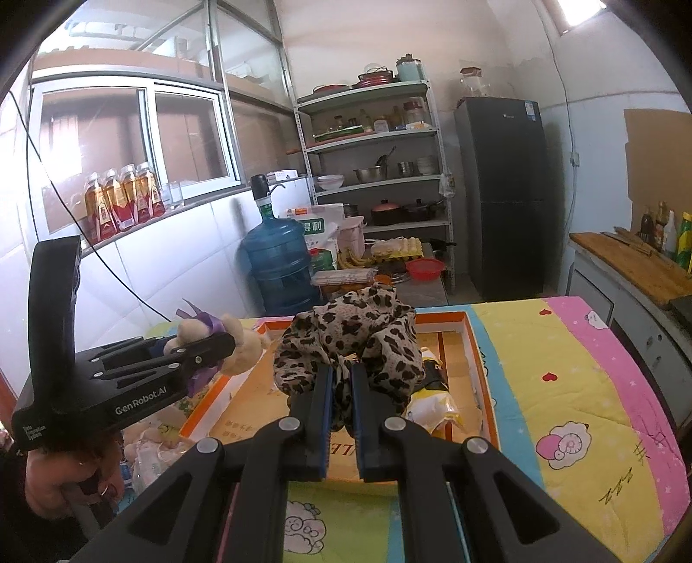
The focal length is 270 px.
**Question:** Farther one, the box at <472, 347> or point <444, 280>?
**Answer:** point <444, 280>

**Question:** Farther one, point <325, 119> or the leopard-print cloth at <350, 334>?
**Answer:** point <325, 119>

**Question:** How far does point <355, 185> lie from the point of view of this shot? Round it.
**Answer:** 185 centimeters

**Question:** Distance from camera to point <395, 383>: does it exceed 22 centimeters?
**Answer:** no

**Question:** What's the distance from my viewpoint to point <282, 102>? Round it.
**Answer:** 156 centimeters

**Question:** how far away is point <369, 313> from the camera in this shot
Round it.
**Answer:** 13 centimeters

